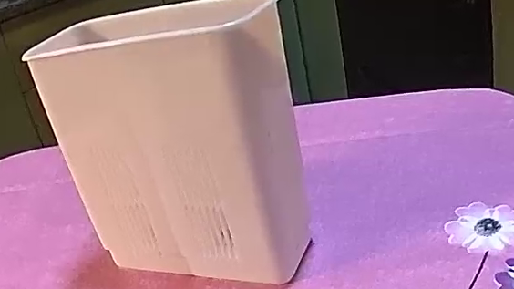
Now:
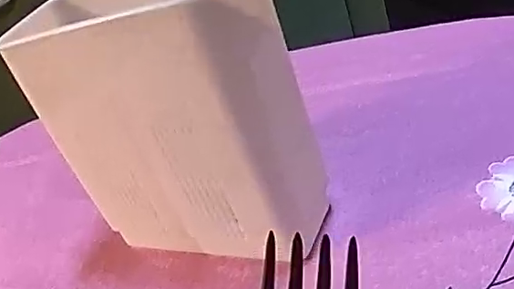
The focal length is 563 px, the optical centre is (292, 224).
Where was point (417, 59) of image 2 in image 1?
[389, 122]
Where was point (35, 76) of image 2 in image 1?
[58, 90]
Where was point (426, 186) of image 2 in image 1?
[398, 226]
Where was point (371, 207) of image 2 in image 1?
[347, 242]
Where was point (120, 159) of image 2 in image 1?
[127, 177]
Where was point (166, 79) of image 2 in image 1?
[188, 100]
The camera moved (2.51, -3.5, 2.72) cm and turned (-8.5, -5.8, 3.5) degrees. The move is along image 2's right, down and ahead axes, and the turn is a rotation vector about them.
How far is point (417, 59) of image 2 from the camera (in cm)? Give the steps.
Same point in image 1: (389, 122)
Lens distortion: too large to triangulate
Depth by eye ≈ 43.1 cm
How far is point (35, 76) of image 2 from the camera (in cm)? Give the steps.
Same point in image 1: (58, 90)
Lens distortion: too large to triangulate
Depth by eye ≈ 25.7 cm
